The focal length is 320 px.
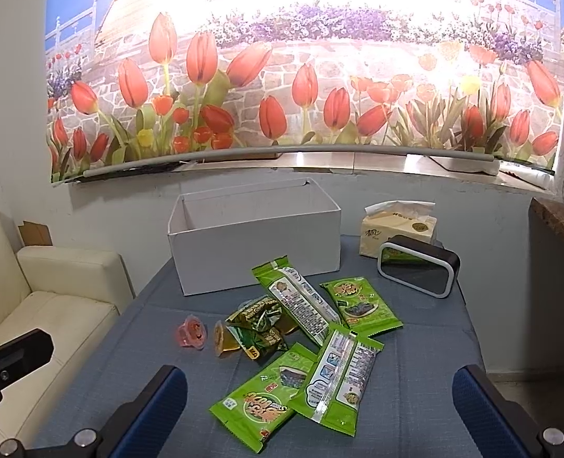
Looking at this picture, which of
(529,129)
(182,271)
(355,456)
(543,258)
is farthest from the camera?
(543,258)

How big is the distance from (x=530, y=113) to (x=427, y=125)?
29.0 cm

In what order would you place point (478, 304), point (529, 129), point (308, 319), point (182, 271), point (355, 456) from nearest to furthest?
point (355, 456) → point (308, 319) → point (182, 271) → point (529, 129) → point (478, 304)

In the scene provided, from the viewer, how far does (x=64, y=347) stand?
762mm

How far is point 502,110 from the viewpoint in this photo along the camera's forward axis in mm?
598

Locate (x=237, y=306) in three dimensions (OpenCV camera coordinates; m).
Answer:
(-0.073, 0.124, 0.504)

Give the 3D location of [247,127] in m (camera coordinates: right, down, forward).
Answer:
(-0.084, -0.237, 0.718)

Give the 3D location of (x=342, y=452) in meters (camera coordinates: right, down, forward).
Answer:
(0.057, 0.226, 0.264)

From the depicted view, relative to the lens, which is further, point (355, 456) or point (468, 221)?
point (468, 221)

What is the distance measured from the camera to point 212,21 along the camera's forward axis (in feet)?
1.994

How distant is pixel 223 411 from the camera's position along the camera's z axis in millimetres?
310

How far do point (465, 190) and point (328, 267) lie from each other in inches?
15.84

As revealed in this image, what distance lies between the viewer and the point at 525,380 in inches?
33.46

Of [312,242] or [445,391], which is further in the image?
[312,242]

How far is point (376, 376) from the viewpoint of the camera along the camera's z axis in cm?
35.2

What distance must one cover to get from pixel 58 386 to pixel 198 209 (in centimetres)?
64.8

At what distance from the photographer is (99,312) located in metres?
0.926

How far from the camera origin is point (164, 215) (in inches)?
35.37

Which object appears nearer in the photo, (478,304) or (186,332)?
(186,332)

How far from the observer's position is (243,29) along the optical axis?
2.011 ft

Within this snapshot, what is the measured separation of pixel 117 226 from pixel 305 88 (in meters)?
0.716

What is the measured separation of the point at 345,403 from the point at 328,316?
0.460ft

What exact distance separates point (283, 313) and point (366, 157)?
1.838 feet
